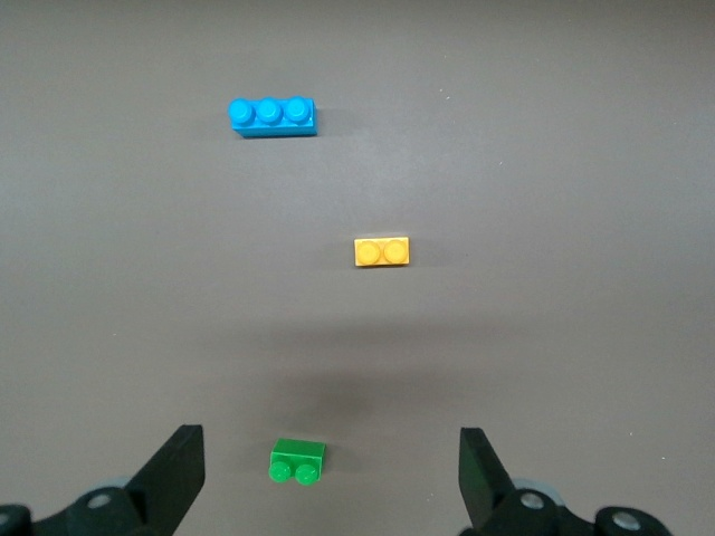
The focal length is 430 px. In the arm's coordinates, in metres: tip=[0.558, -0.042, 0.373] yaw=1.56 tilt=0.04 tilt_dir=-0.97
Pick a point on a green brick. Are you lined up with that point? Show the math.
Green brick: pixel (297, 461)
Going straight down, the gripper lands at: (363, 288)
Offset right in the picture ≈ -0.083 m
Offset up in the picture ≈ -0.206 m
Picture right, in the arm's axes = (cos(yaw), sin(yaw)) = (cos(1.56), sin(1.56)) = (0.011, 1.000)
Picture up, in the arm's axes = (-sin(yaw), cos(yaw)) = (-1.000, 0.011)
Move = offset right × picture right + offset up × picture up = -0.083 × (0.011, 1.000) + (-0.206) × (-1.000, 0.011) = (0.205, -0.085) m
New position = tip + move = (0.558, -0.042) + (0.205, -0.085) = (0.763, -0.127) m
Length of the move = √(0.205² + (-0.085)²) = 0.222 m
Lined up (within 0.02 m)? 0.222 ≥ 0.02, so no
